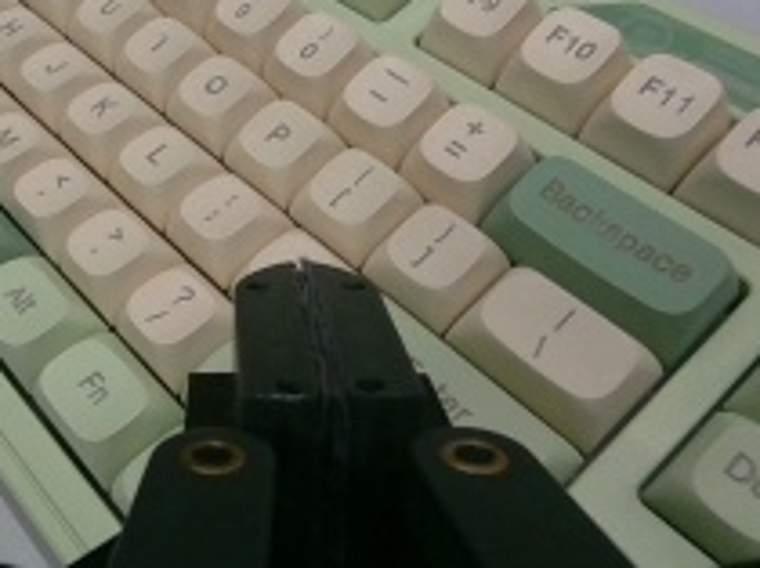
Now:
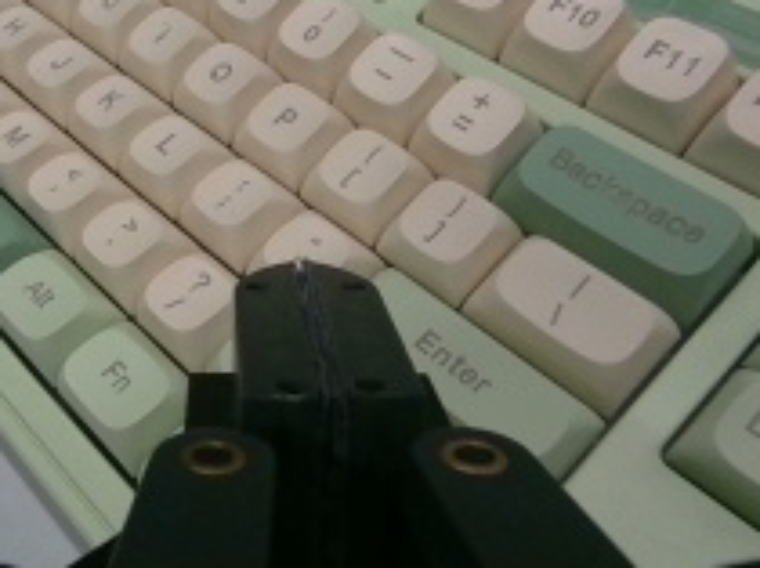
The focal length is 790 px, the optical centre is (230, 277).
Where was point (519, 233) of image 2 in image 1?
[506, 262]
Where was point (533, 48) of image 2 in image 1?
[529, 78]
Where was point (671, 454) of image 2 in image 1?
[648, 493]
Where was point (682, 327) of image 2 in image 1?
[664, 366]
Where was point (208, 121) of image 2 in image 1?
[200, 133]
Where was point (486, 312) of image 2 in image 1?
[470, 341]
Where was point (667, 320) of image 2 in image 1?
[650, 357]
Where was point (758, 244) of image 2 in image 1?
[743, 286]
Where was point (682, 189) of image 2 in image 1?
[670, 227]
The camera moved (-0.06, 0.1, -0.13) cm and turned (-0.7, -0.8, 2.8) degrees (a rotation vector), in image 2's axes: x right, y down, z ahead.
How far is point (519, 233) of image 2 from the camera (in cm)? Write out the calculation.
Match in image 1: (506, 262)
Lens distortion: small
Without the rotation = (506, 262) rotated by (0.7, 0.8, -2.8) degrees = (517, 238)
Shift in y = 238 - 233 = 5 px, too small to triangulate
Depth by eye ~ 13.0 cm
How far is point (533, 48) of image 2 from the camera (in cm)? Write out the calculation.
Match in image 1: (529, 78)
Lens distortion: small
Without the rotation = (529, 78) rotated by (0.7, 0.8, -2.8) degrees = (532, 52)
Shift in y = 52 - 48 = 4 px, too small to triangulate
Depth by eye ~ 14.2 cm
